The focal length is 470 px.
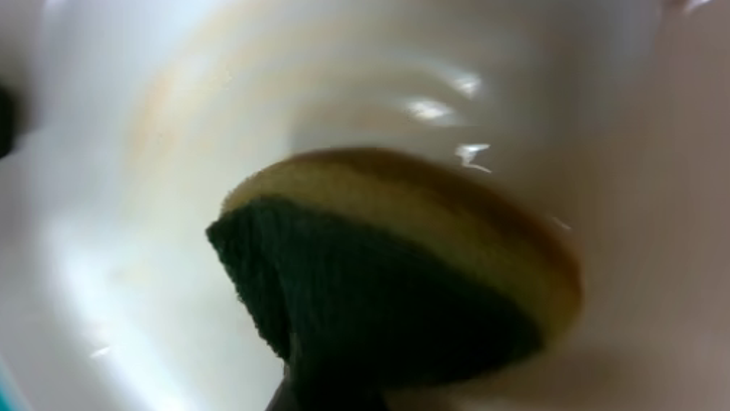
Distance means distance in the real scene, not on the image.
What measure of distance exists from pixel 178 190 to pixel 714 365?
0.107m

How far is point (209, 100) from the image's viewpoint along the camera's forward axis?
94 millimetres

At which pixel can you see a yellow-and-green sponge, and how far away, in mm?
(403, 275), 81 mm

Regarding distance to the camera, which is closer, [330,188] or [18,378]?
[330,188]

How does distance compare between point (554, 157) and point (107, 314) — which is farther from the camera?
point (107, 314)

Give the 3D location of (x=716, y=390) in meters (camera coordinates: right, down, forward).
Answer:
(0.060, 0.032, 0.084)

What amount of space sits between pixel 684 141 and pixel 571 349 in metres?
0.040

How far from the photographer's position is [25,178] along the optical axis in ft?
0.375

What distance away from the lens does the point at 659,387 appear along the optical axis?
0.086 metres

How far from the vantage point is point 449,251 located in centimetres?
8.2

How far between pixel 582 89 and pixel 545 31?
11mm

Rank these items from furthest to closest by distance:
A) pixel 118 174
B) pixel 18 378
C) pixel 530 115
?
pixel 18 378 > pixel 118 174 > pixel 530 115

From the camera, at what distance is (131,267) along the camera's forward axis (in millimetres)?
114

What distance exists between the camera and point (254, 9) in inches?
3.38

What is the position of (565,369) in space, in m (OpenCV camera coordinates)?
(0.037, 0.031, 0.090)

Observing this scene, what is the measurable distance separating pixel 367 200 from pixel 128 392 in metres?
0.102

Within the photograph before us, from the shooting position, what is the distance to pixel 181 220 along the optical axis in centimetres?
10.6

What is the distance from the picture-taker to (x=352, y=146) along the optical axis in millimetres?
88
